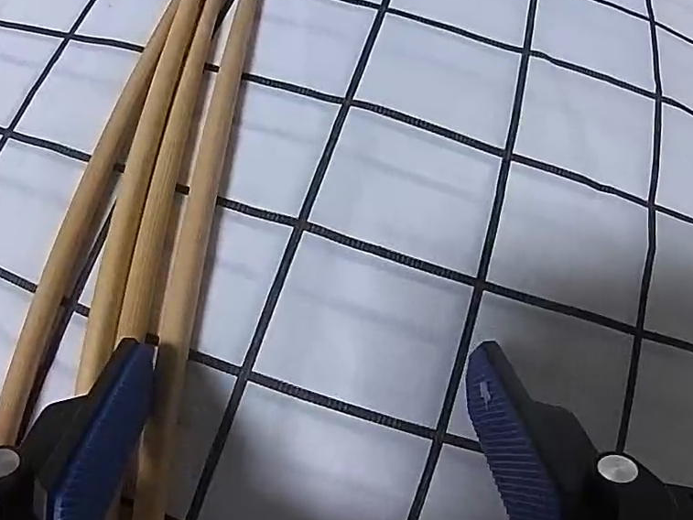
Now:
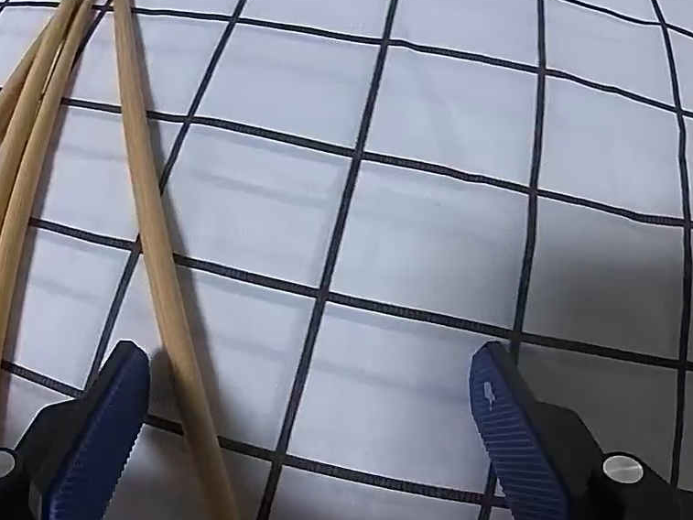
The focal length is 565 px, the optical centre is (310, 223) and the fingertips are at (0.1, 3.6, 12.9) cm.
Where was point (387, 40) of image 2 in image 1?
[528, 51]
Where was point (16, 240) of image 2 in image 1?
[164, 206]
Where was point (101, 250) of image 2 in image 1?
[263, 225]
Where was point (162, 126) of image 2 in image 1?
[315, 104]
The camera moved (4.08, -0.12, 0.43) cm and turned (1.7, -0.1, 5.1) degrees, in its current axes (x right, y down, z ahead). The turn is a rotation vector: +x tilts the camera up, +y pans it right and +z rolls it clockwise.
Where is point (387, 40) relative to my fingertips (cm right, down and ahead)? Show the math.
Match in image 1: (528, 51)
Lens distortion: too large to triangulate
Estimated depth ≈ 15.9 cm
Right of the camera ≈ 2.3 cm
Down from the camera ≈ -5.4 cm
From the fingertips = (right, down, depth) − fingertips = (2.3, -5.4, 15.9) − (0.1, 3.6, 12.9) = (2.2, -9.0, 3.0) cm
Between the fingers? no
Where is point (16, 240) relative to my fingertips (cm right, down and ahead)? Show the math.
Match in image 1: (164, 206)
Lens distortion: too large to triangulate
Estimated depth ≈ 13.4 cm
Right of the camera ≈ -7.7 cm
Down from the camera ≈ 0.4 cm
From the fingertips = (right, down, depth) − fingertips = (-7.7, 0.4, 13.4) − (0.1, 3.6, 12.9) = (-7.8, -3.2, 0.5) cm
Between the fingers? no
